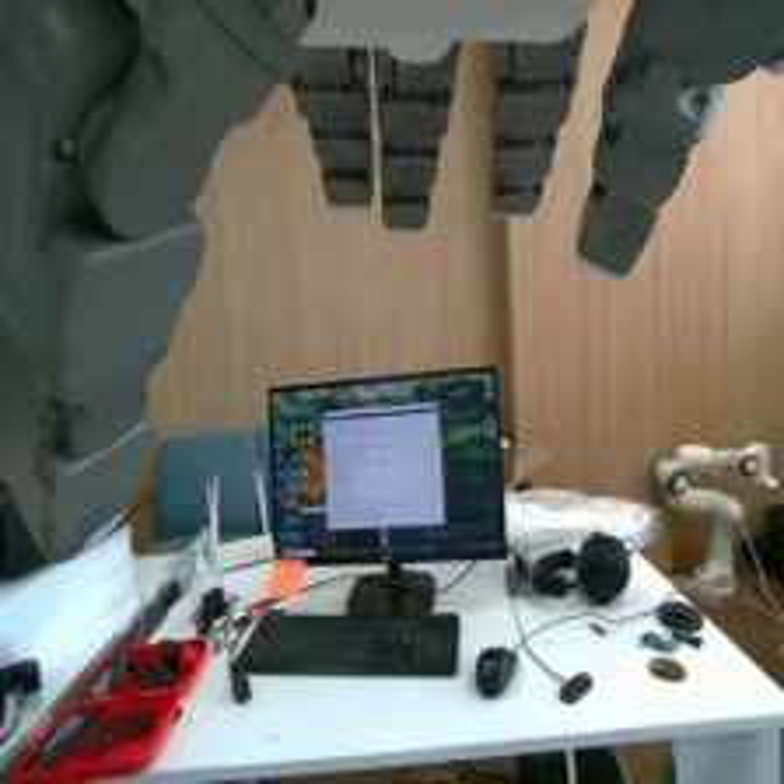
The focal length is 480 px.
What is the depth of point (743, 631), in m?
2.31
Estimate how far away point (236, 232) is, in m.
2.85
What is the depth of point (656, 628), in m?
0.94
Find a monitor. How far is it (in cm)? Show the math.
Location: (407, 470)
Edge pixels: (276, 488), (503, 478)
Span in pixels = sqrt((503 - 276)^2 + (488 - 478)^2) = 227 px
Real span: about 53.2 cm
Distance from the camera = focal length * real span / span in pixels = 480 * 53.2 / 227 = 112.5 cm
